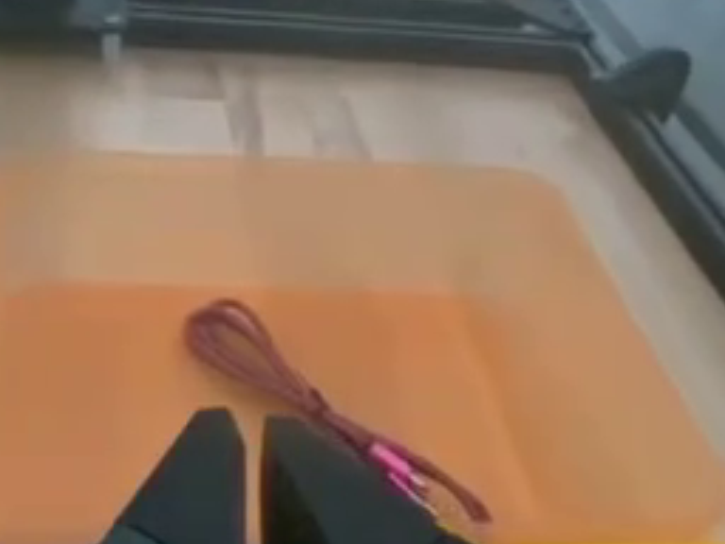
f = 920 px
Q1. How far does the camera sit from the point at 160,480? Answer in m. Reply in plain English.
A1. The z-distance from the camera to the point at 160,480 is 0.082 m.

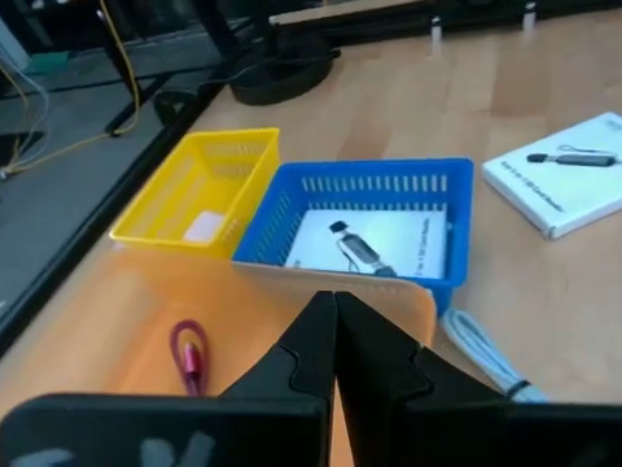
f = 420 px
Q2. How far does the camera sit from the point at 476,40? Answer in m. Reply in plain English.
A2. The z-distance from the camera to the point at 476,40 is 0.540 m.

